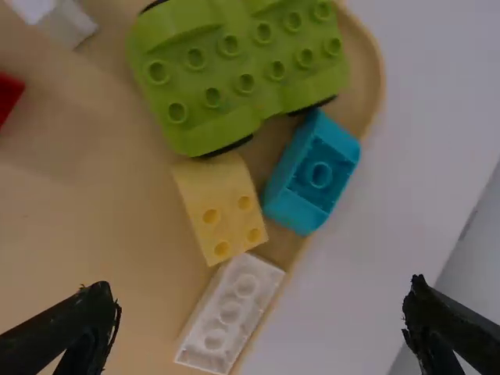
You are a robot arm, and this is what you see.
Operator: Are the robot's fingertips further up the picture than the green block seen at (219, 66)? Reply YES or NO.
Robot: NO
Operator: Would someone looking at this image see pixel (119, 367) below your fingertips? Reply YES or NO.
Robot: YES
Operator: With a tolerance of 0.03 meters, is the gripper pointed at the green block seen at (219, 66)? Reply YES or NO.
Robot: NO
